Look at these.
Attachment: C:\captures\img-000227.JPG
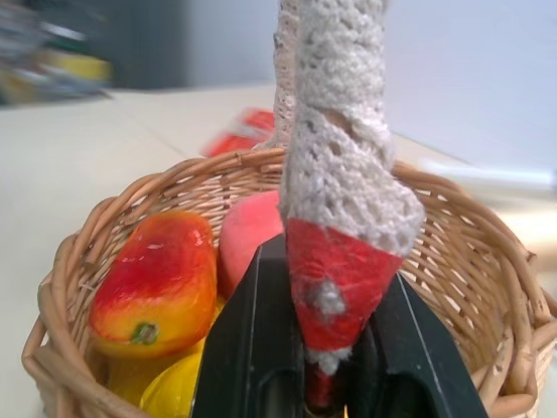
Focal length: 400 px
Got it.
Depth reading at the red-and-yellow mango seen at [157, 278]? 0.161 metres
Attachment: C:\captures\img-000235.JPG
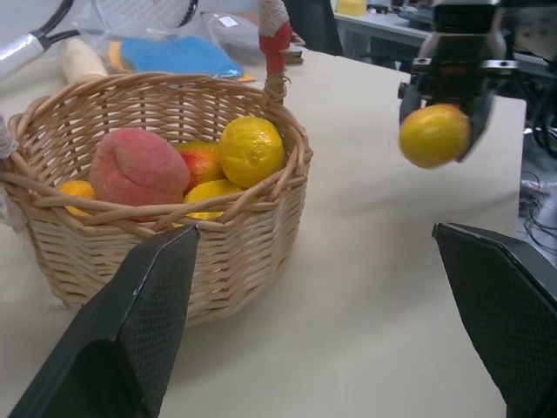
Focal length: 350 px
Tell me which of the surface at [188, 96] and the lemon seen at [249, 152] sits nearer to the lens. The lemon seen at [249, 152]
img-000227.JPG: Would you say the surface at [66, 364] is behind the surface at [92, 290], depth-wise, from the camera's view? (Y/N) N
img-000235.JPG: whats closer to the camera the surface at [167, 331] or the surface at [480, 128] The surface at [167, 331]
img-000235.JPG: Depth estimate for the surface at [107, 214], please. 0.163 metres
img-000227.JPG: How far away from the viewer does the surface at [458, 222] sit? 0.191 metres
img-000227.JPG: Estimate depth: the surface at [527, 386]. 0.104 metres
